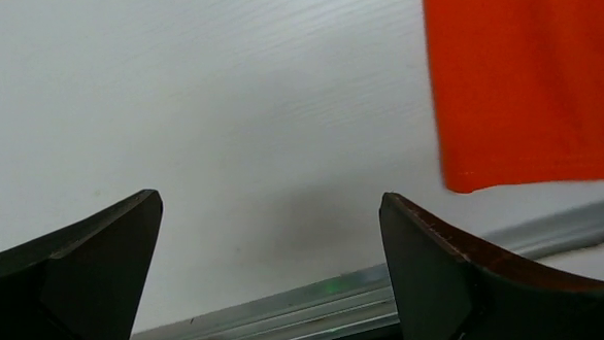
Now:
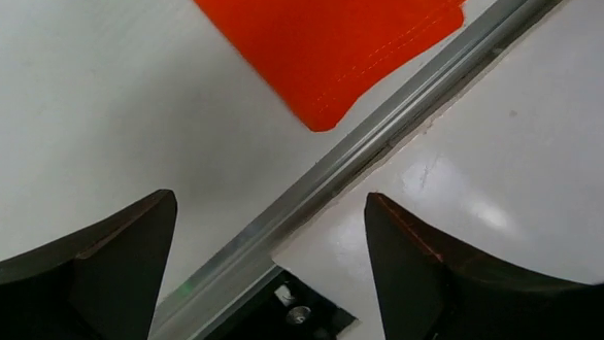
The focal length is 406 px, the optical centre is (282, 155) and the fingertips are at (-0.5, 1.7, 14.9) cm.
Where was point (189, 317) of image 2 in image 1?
[331, 313]
